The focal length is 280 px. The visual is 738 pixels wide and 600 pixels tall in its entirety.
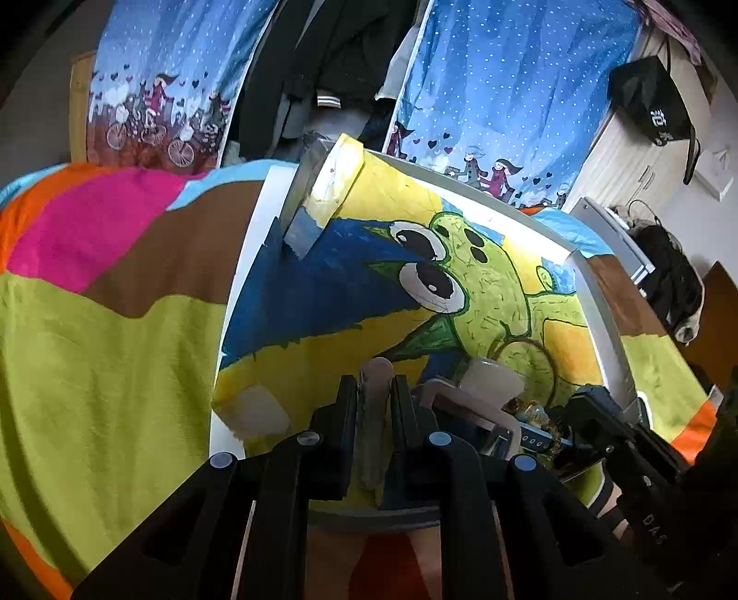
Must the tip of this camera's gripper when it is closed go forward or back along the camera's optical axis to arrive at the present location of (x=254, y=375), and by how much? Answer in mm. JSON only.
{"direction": "back", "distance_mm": 40}

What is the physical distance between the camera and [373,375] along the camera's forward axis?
0.384 ft

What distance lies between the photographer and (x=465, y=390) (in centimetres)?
12.5

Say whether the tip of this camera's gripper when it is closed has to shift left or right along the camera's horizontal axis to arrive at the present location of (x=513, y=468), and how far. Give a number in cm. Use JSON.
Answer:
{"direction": "right", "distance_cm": 4.0}

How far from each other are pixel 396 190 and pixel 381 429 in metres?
0.197

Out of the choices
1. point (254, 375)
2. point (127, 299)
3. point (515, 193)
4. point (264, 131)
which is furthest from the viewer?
point (515, 193)

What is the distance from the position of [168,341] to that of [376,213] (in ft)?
0.577

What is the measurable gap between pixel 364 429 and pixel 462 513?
2.44 inches

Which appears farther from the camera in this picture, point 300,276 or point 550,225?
point 550,225

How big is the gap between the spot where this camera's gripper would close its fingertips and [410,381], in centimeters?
3.4

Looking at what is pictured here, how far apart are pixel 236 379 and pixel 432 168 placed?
825 millimetres

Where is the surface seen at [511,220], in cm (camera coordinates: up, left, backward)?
(9.9, -15.5, -27.3)

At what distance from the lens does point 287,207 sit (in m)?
0.151

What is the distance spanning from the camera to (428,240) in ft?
0.747

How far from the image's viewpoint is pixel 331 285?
16.9 cm

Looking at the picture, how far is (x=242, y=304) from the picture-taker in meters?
0.098

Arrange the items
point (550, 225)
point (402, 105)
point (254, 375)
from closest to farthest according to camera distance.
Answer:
point (254, 375), point (550, 225), point (402, 105)

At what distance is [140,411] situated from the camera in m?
0.101

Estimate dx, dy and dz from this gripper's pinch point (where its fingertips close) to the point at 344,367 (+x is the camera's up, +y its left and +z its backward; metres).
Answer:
(0.006, 0.013, -0.014)

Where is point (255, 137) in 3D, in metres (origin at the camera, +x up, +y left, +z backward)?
(0.501, 0.333, -0.658)

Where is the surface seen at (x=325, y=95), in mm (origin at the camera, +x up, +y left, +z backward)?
(630, 132, -645)

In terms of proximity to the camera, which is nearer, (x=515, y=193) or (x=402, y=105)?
(x=402, y=105)

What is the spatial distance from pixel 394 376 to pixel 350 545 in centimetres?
9.2

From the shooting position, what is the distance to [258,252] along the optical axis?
115 millimetres

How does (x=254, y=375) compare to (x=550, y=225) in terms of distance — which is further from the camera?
(x=550, y=225)

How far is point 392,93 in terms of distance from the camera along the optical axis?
0.680m

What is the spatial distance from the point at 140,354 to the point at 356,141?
0.210m
